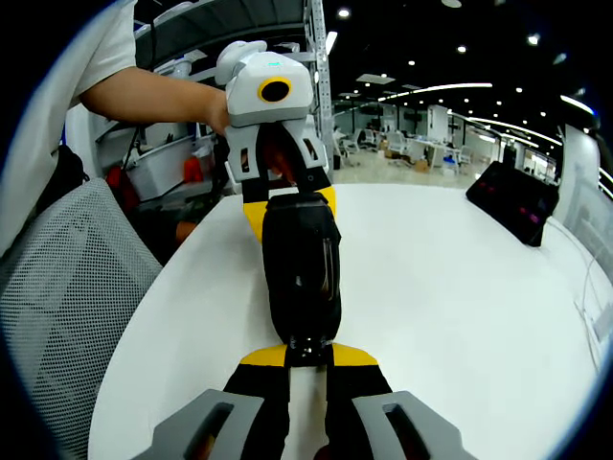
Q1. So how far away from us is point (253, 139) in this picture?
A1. 16.5cm

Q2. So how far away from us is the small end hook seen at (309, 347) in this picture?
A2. 11.1cm

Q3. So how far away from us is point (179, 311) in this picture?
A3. 16.1cm

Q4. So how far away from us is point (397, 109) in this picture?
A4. 441.0cm

